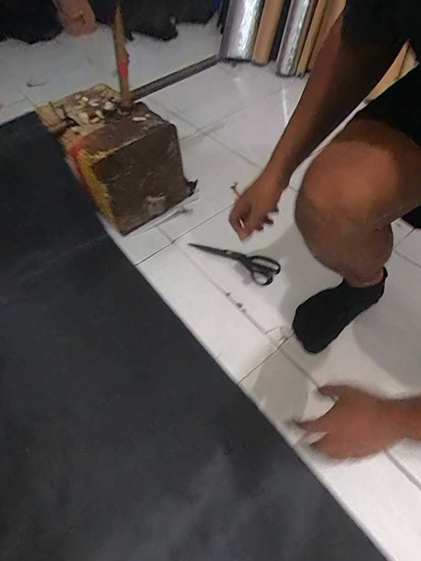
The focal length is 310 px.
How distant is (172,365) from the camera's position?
77.0 cm

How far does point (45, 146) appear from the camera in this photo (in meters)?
0.703

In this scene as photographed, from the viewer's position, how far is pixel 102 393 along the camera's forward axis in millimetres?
702

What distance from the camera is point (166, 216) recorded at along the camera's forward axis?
2.862 feet

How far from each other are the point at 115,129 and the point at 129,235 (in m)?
0.261

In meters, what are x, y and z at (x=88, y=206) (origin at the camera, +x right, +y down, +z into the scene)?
(-0.290, -0.177, 0.728)

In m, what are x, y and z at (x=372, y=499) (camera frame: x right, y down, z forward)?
(0.266, 0.360, 0.501)

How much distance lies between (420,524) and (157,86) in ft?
3.547

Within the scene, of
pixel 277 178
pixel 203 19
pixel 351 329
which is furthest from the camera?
pixel 203 19

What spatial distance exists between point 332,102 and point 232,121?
0.788 m

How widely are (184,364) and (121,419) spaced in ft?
0.623

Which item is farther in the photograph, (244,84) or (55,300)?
(244,84)

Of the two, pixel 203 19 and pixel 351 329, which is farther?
pixel 203 19

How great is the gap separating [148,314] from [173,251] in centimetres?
17.8

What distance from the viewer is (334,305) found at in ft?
2.168

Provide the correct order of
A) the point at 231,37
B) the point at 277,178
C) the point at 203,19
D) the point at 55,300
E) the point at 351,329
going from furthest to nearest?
the point at 203,19, the point at 231,37, the point at 55,300, the point at 351,329, the point at 277,178

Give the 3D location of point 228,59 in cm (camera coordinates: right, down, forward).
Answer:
(8.4, -102.6, 141.4)

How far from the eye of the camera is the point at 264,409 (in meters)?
0.576

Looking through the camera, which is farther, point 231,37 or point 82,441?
point 231,37

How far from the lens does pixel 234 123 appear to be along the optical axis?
114.5 cm

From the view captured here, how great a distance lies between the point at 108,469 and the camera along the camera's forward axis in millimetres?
626

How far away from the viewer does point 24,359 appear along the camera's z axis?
72.8cm

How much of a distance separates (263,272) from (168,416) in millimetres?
406
